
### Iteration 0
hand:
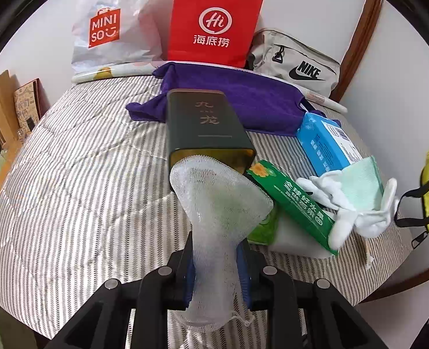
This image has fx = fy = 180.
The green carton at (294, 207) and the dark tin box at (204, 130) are one hundred eight millimetres apart.

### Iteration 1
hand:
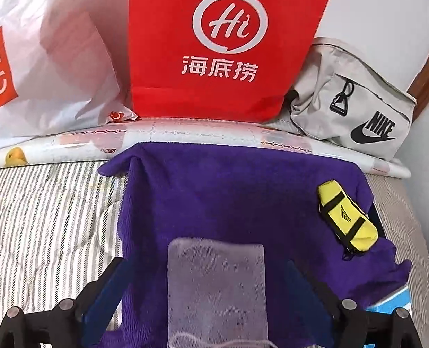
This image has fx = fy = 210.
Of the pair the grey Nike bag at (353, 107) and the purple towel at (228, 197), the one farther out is the grey Nike bag.

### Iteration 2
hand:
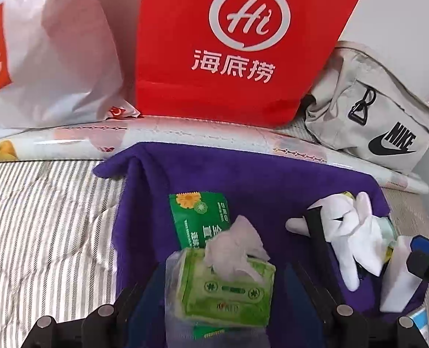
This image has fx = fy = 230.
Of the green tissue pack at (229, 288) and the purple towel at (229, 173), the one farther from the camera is the purple towel.
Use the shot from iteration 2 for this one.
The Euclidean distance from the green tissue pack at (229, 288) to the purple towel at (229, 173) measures one hundred twenty-three millimetres.
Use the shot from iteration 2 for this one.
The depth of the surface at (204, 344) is one hundred thirty millimetres.
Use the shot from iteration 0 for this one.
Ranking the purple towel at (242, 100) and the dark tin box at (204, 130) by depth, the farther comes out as the purple towel.
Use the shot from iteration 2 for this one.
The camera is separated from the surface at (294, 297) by eighty-seven millimetres.
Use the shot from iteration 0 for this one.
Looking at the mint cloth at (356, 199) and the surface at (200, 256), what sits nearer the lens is the surface at (200, 256).
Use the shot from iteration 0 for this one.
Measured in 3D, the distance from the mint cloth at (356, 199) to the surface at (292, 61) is four hundred eighty millimetres.
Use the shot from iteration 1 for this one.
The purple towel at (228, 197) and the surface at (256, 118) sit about one hundred fifty-three millimetres from each other.
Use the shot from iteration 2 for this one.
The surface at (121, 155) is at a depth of one hundred ninety-four millimetres.
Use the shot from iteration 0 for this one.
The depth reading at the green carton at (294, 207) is one hundred forty-eight millimetres.
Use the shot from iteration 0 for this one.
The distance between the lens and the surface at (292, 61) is four hundred twenty-two millimetres.
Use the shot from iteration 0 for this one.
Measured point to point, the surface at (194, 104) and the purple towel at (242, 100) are one hundred eighty-five millimetres apart.
